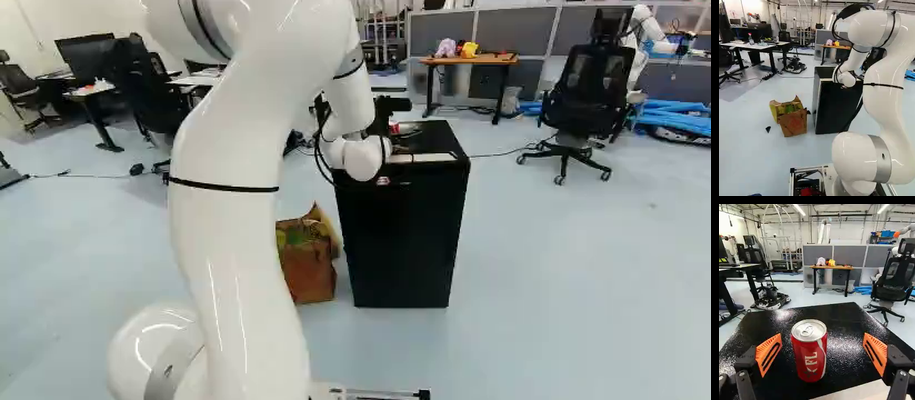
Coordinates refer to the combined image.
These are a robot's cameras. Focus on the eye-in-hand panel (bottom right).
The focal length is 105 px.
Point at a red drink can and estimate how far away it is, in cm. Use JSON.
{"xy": [809, 350], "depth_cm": 15.4}
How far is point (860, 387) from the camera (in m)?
0.188
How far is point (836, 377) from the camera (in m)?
0.206
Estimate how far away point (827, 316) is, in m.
0.394
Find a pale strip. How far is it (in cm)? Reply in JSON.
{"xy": [839, 398], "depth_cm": 17.3}
